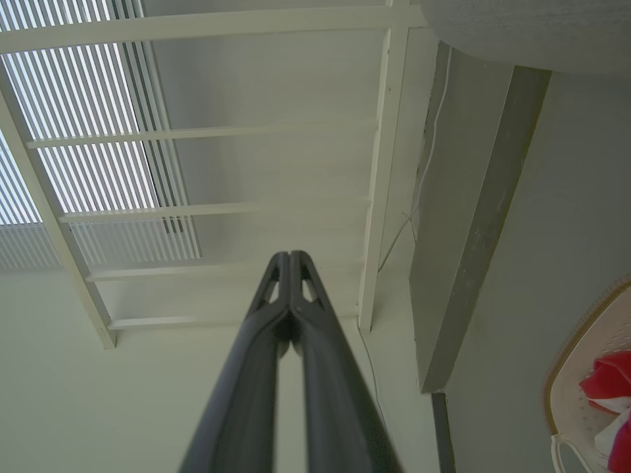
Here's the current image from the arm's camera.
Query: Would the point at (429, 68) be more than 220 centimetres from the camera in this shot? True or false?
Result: False
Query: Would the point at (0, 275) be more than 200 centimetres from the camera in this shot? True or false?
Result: False
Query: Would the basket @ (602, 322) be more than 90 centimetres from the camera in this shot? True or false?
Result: False
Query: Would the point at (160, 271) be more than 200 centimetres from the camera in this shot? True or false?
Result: False
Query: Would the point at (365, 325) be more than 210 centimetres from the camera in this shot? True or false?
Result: False
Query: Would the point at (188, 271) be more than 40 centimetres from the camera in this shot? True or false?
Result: True
